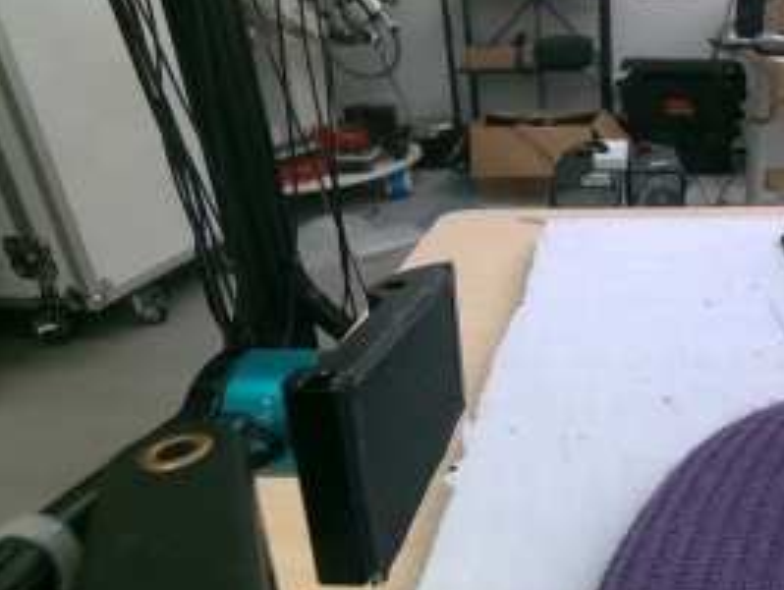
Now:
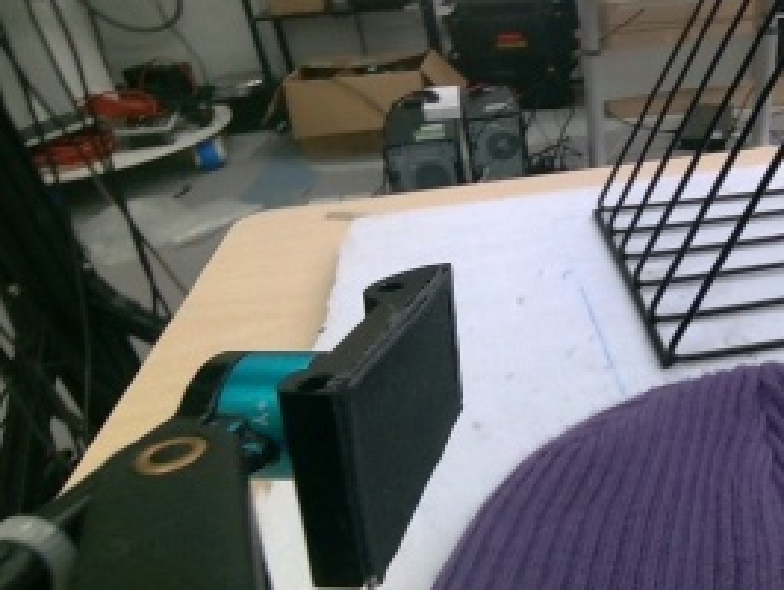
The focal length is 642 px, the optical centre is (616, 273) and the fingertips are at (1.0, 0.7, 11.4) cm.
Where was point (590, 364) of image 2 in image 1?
[781, 365]
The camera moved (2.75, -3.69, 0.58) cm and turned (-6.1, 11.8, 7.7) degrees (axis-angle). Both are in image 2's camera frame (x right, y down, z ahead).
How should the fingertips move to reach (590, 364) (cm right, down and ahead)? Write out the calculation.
Same point in image 1: (781, 365)
Lens distortion: small
Corrected for the turn = (781, 365) rotated by (6.1, -11.8, -7.7) degrees = (651, 281)
Parallax in y = 281 - 364 = -83 px
Pixels from centre = 281 - 273 = 8 px
Depth = (focal length * move down - pixels from centre * move ahead) / parallax = (642 * (-3.69) - 8 * 0.58) / (-83) = (-2368.98 - 4.64) / (-83) = -2373.62 / (-83) = 28.6 cm
Right of the camera = (x - centre x) * depth / focal length = (590 - 616) * 28.6 / 642 = -1.2 cm
Down from the camera = (y - centre y) * depth / focal length = (364 - 273) * 28.6 / 642 = 4.1 cm
Offset = (right, down, depth) - fingertips = (-1.2, 4.1, 28.6) - (1.0, 0.7, 11.4) = (-2.2, 3.4, 17.2) cm
Between the fingers? no
